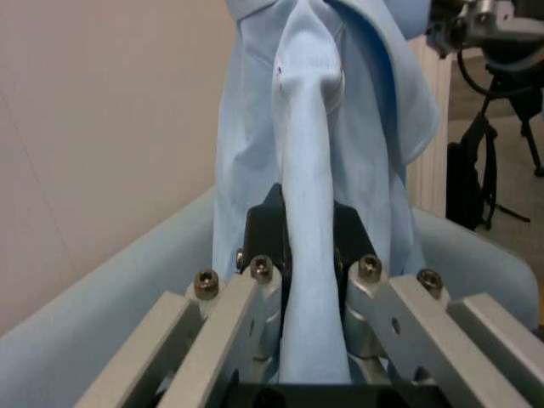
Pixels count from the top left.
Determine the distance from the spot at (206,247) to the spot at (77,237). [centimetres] approximately 26.2 centimetres
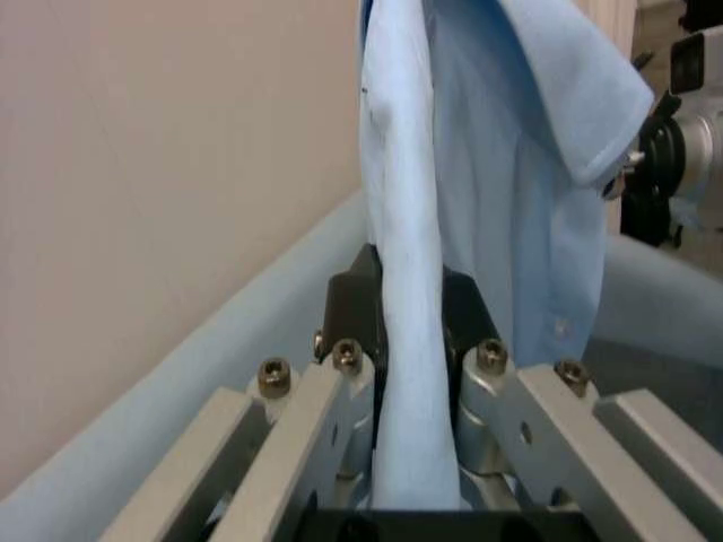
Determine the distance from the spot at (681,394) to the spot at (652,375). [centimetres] approximately 4.8 centimetres
